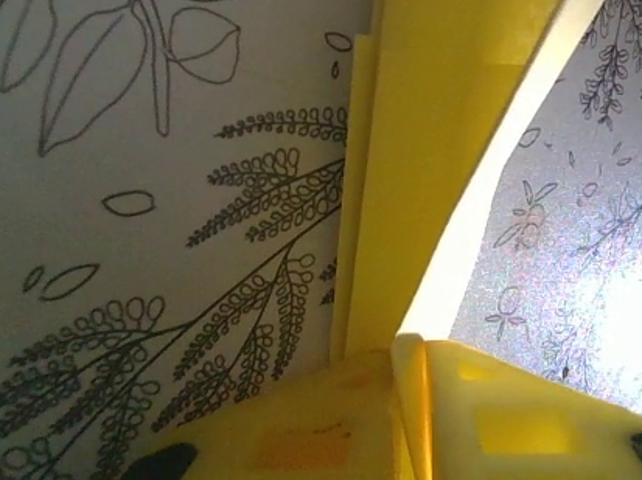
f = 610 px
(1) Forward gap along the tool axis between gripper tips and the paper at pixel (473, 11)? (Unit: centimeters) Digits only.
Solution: 1.8
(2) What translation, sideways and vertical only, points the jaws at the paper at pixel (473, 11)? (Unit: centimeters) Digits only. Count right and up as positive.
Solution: [0.9, 5.2]
